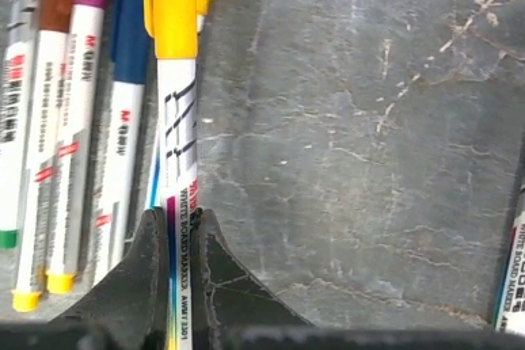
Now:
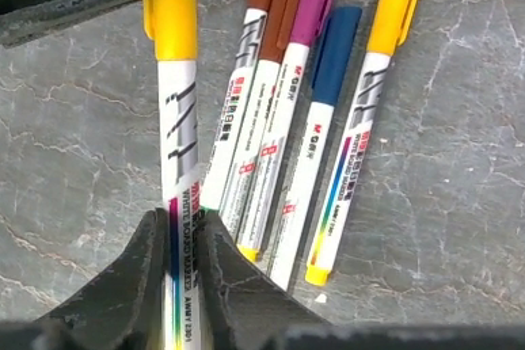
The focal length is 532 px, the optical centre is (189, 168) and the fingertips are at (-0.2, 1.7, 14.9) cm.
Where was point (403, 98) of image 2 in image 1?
[225, 66]
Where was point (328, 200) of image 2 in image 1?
[150, 200]
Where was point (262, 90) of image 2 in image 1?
[49, 71]
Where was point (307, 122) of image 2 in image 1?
[111, 108]
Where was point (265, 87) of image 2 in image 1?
[52, 67]
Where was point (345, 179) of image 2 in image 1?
[167, 173]
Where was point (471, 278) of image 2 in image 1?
[319, 271]
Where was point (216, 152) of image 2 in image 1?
[1, 157]
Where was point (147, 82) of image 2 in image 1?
out of view
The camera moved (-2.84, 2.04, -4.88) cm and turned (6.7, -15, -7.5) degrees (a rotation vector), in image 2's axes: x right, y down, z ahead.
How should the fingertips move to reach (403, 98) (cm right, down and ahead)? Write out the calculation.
In image 1: (225, 66)
Lens distortion: small
Corrected for the turn = (225, 66) rotated by (-6.7, 15, 7.5) degrees = (379, 141)
Parallax in y = 141 - 98 = 43 px
Pixels from centre = 141 - 168 = -27 px
Depth = (focal length * move down - pixels from centre * move ahead) / parallax = (532 * 2.04 - (-27) * (-4.88)) / 43 = (1085.28 - 131.76) / 43 = 953.52 / 43 = 22.2 cm
Right of the camera = (x - centre x) * depth / focal length = (403 - 189) * 22.2 / 532 = 8.9 cm
Down from the camera = (y - centre y) * depth / focal length = (98 - 168) * 22.2 / 532 = -2.9 cm
From the fingertips = (right, down, depth) - fingertips = (8.9, -2.9, 22.2) - (-0.2, 1.7, 14.9) = (9.1, -4.6, 7.3) cm
Would the fingertips close on that exact spot? no
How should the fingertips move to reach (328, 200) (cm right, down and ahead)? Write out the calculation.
In image 1: (150, 200)
Lens distortion: small
Corrected for the turn = (150, 200) rotated by (-6.7, 15, 7.5) degrees = (283, 268)
Parallax in y = 268 - 200 = 68 px
Pixels from centre = 268 - 168 = 100 px
Depth = (focal length * move down - pixels from centre * move ahead) / parallax = (532 * 2.04 - 100 * (-4.88)) / 68 = (1085.28 - (-488)) / 68 = 1573.28 / 68 = 23.1 cm
Right of the camera = (x - centre x) * depth / focal length = (328 - 189) * 23.1 / 532 = 6.0 cm
Down from the camera = (y - centre y) * depth / focal length = (200 - 168) * 23.1 / 532 = 1.4 cm
From the fingertips = (right, down, depth) - fingertips = (6.0, 1.4, 23.1) - (-0.2, 1.7, 14.9) = (6.2, -0.3, 8.2) cm
Would the fingertips close on that exact spot? no
